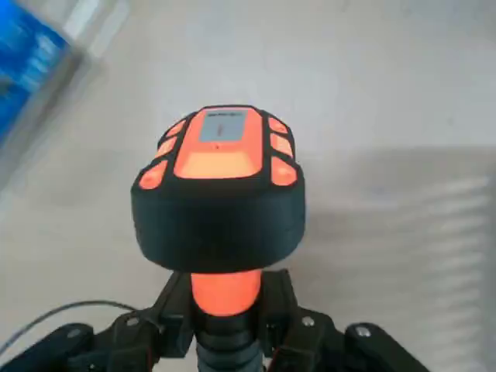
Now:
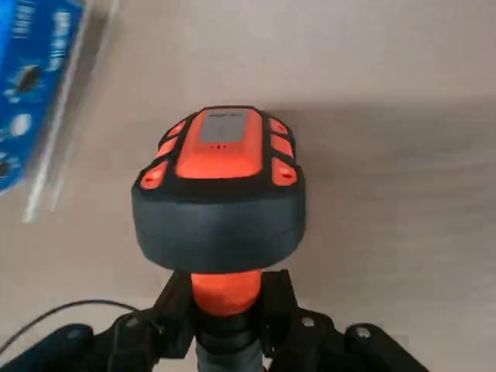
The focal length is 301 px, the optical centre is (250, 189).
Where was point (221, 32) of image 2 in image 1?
[188, 77]
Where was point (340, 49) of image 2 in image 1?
[288, 97]
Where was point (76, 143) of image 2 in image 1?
[35, 170]
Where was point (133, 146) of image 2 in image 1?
[94, 175]
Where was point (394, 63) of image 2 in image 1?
[333, 111]
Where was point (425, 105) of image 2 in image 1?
[362, 146]
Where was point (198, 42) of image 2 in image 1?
[167, 84]
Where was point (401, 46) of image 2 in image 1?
[337, 98]
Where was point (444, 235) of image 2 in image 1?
[393, 270]
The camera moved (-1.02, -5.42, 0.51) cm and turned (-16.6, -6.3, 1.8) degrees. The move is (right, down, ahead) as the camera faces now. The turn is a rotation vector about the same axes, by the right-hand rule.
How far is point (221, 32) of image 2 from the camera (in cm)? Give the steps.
In image 1: (188, 77)
Lens distortion: small
With the camera's turn undone = (188, 77) rotated by (16.6, 6.3, -1.8) degrees = (209, -32)
Parallax in y = -32 - 32 = -64 px
Pixels from centre = -32 - 189 = -221 px
Depth = (focal length * move down - pixels from centre * move ahead) / parallax = (301 * (-5.42) - (-221) * 0.51) / (-64) = (-1631.42 - (-112.71)) / (-64) = -1518.71 / (-64) = 23.7 cm
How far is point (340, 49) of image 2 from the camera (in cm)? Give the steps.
In image 1: (288, 97)
Lens distortion: small
With the camera's turn undone = (288, 97) rotated by (16.6, 6.3, -1.8) degrees = (326, -17)
Parallax in y = -17 - 49 = -66 px
Pixels from centre = -17 - 189 = -206 px
Depth = (focal length * move down - pixels from centre * move ahead) / parallax = (301 * (-5.42) - (-206) * 0.51) / (-66) = (-1631.42 - (-105.06)) / (-66) = -1526.36 / (-66) = 23.1 cm
